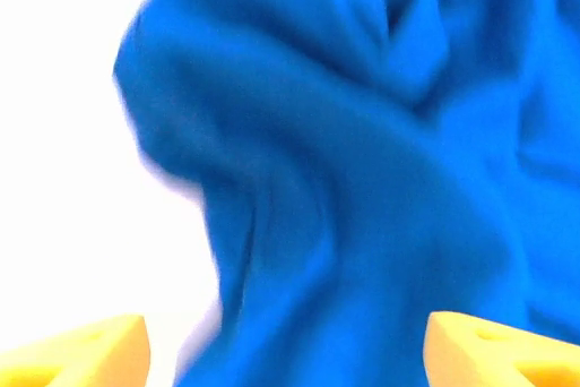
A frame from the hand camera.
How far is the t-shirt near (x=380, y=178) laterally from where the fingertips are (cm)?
Relative to the jaws, the side-to-side position of the t-shirt near (x=380, y=178) is 3.1 centimeters to the right.
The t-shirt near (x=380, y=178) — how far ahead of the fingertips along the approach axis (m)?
To be level with the t-shirt near (x=380, y=178), the gripper must still advance 0.061 meters.
